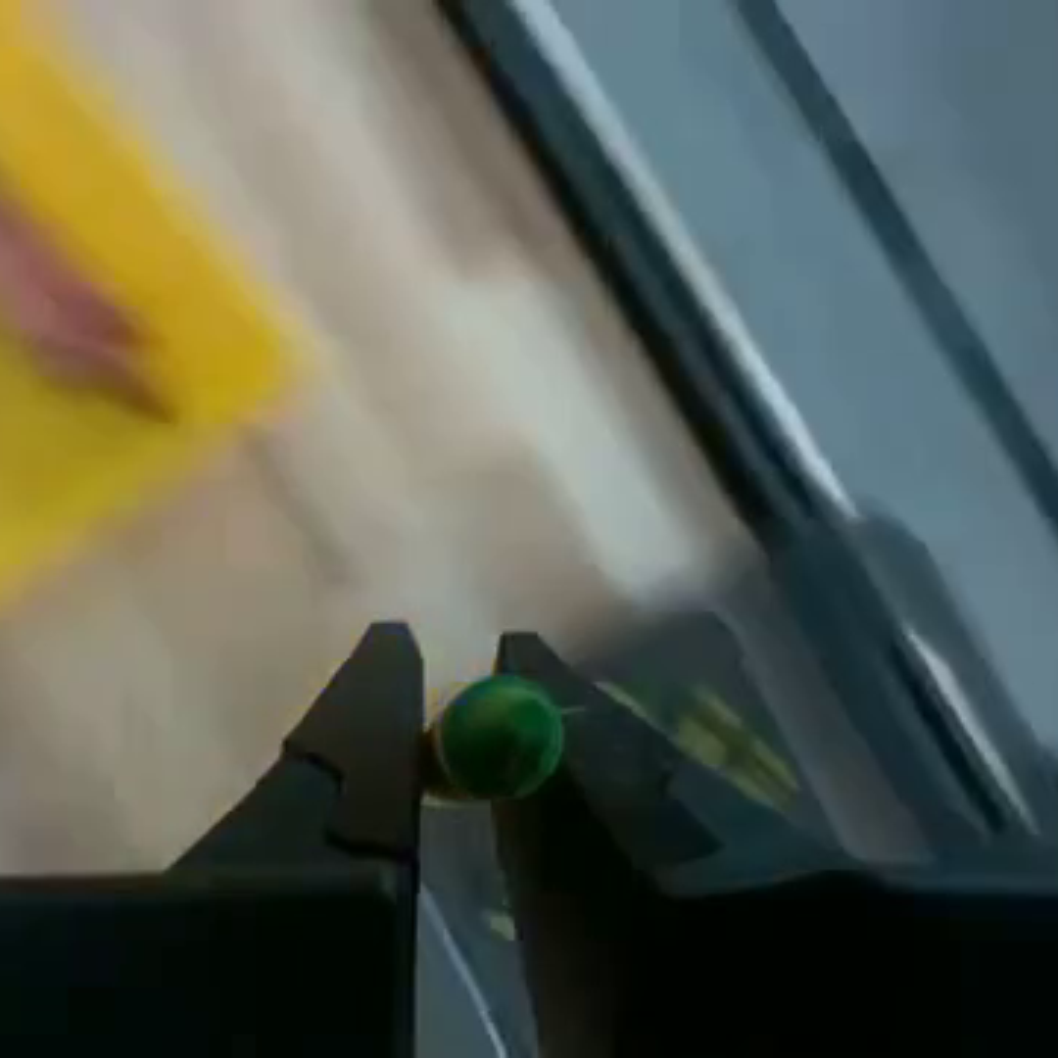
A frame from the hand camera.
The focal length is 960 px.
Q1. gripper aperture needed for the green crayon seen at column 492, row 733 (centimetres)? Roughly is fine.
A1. 1 cm

